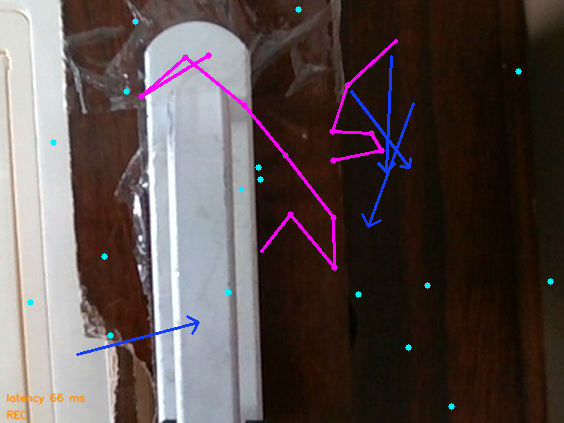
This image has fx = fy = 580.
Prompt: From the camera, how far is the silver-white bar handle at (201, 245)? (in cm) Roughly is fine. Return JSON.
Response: {"answer_cm": 14}

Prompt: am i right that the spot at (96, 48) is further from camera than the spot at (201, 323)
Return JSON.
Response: {"answer": true}

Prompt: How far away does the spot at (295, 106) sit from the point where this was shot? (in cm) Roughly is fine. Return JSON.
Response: {"answer_cm": 17}

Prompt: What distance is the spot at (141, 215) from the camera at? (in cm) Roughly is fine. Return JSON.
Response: {"answer_cm": 17}

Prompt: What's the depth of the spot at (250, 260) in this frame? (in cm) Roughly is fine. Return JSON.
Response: {"answer_cm": 15}

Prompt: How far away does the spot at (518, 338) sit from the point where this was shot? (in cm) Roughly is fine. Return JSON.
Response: {"answer_cm": 29}

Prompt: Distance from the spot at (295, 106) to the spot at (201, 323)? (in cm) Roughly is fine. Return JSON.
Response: {"answer_cm": 7}

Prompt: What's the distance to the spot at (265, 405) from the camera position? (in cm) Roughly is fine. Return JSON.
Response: {"answer_cm": 17}

